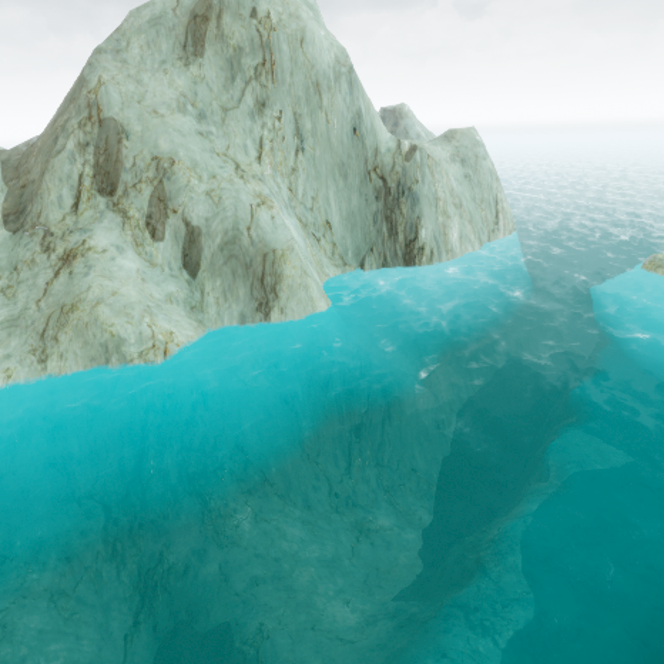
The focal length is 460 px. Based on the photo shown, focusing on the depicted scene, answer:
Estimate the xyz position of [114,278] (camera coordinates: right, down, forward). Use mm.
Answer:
(-7757, -1932, 16530)

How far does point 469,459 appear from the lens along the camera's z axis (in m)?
22.6

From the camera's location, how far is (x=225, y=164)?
64.5 ft

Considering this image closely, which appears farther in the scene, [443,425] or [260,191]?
[443,425]

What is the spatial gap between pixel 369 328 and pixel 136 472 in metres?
11.9

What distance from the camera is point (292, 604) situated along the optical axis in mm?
13333

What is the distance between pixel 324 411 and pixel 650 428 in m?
12.6

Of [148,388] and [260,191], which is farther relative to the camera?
[260,191]

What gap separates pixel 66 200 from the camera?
18.2 meters

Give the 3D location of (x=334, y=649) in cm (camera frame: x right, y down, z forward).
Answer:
(7, 821, 1187)

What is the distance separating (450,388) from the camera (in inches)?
942

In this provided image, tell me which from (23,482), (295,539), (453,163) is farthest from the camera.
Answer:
(453,163)

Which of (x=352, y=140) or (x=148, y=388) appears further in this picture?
(x=352, y=140)

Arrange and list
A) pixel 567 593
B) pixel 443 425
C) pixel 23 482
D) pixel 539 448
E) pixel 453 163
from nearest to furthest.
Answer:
pixel 567 593, pixel 23 482, pixel 539 448, pixel 443 425, pixel 453 163

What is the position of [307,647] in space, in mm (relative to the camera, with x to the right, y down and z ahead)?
(-642, 8320, 12095)

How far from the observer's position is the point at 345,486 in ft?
62.6

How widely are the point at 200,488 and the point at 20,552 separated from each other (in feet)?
16.6

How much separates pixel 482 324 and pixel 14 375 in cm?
2218

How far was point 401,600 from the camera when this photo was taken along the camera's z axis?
14140 mm

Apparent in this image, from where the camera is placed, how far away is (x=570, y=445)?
53.7ft

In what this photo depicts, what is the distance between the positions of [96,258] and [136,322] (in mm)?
3114

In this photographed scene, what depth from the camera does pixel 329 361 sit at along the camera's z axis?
19.2 metres

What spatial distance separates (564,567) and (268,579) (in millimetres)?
8523
